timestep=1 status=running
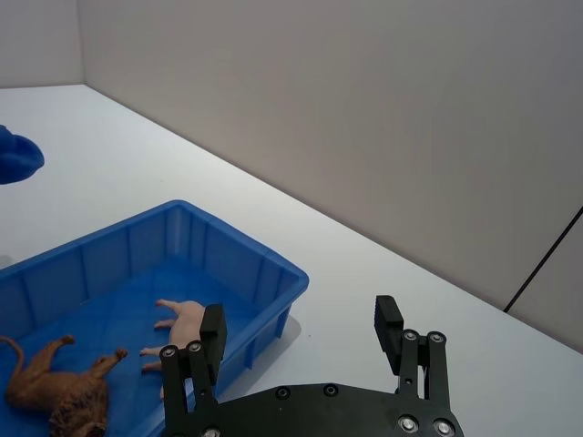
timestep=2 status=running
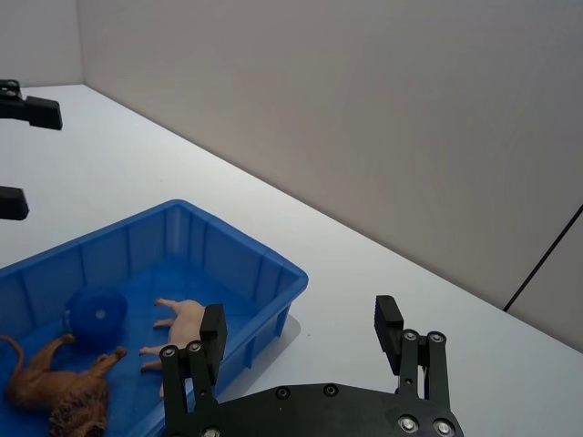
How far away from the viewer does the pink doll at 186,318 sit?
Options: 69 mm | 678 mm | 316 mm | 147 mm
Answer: 316 mm
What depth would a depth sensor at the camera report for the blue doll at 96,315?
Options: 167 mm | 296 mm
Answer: 296 mm
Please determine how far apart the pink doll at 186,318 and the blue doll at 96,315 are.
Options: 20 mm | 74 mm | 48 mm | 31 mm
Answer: 74 mm
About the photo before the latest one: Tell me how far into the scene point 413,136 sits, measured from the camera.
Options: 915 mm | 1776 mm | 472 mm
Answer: 472 mm
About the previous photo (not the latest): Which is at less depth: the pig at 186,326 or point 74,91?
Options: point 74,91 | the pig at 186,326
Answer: the pig at 186,326
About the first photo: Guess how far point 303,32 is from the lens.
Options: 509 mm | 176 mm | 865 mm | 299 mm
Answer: 509 mm
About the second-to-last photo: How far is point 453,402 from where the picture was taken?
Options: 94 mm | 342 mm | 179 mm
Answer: 342 mm
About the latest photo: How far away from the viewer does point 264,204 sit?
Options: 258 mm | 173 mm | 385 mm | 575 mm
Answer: 575 mm
